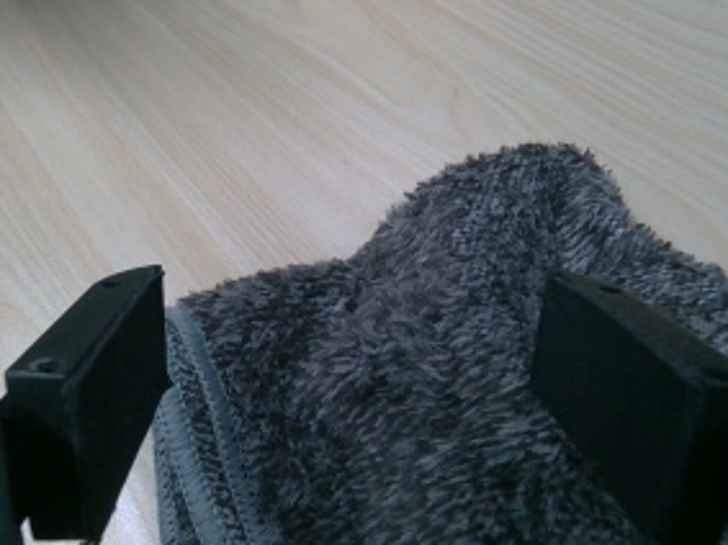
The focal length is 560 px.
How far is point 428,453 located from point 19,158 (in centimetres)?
18.5

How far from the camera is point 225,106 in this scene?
216 millimetres

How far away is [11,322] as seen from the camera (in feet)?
0.526

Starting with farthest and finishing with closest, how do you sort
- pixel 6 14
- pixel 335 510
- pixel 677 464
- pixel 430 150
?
pixel 6 14, pixel 430 150, pixel 335 510, pixel 677 464

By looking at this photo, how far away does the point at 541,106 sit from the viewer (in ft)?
0.715

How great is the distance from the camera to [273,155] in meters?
0.202

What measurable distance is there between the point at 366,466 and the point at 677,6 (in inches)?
9.55

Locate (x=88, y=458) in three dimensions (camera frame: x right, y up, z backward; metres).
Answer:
(-0.034, -0.023, -0.065)

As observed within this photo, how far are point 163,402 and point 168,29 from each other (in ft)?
0.632

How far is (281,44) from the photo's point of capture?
238 millimetres

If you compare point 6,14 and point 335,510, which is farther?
point 6,14

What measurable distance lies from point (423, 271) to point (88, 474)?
0.295ft

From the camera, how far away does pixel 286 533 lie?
0.117 m

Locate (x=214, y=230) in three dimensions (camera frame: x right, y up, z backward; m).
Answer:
(-0.050, 0.014, -0.182)

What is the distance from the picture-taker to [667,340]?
7.7cm

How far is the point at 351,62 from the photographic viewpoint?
0.760ft

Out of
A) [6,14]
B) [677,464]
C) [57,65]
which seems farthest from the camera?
[6,14]

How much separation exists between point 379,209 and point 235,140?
63 mm

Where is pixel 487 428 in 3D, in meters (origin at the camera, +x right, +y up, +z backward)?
(0.025, -0.032, -0.118)

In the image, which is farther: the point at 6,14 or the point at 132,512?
the point at 6,14

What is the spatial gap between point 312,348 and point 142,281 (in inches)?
2.30

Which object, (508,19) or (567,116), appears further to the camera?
(508,19)

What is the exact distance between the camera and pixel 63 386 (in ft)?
0.198
